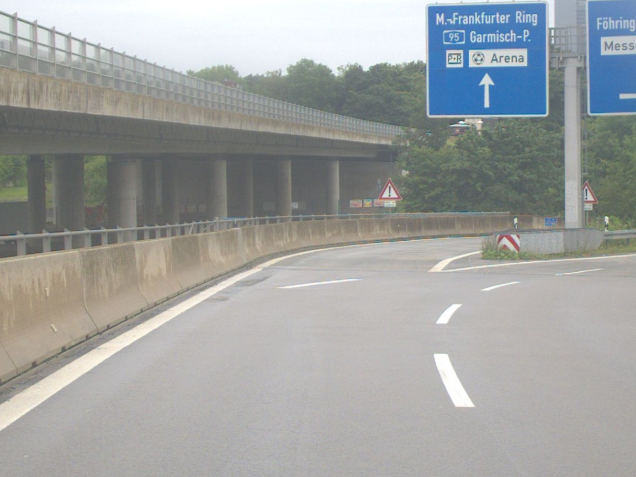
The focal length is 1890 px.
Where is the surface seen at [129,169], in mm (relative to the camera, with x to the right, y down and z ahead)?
(-7905, -2889, 79325)

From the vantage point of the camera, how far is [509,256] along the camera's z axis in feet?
205

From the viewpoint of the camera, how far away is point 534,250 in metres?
63.2

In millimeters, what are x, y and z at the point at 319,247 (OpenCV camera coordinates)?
(41, 336, 69568)

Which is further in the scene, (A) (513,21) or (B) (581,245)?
(A) (513,21)

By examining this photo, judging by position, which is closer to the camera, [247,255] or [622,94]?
[247,255]

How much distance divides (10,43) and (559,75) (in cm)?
3919

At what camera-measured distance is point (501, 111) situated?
236 ft

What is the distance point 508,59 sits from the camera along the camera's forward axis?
71693mm

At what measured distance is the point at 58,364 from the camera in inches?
719

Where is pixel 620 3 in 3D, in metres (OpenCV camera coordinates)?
(11.22, -8.67, 70.13)

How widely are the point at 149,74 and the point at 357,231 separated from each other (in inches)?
1006

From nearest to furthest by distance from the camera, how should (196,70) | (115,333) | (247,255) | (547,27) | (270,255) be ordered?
1. (115,333)
2. (247,255)
3. (270,255)
4. (196,70)
5. (547,27)

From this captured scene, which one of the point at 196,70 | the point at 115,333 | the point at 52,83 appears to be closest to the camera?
the point at 115,333

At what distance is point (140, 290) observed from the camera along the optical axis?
26.7m

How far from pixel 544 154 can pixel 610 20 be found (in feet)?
18.0

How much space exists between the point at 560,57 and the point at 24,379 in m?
56.7

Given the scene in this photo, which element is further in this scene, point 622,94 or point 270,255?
point 622,94

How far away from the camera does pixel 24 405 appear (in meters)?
14.9

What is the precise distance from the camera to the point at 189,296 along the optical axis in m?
32.4

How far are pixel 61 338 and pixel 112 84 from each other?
28087 mm

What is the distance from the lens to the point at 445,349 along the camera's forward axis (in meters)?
21.3

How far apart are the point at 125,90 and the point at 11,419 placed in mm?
35107
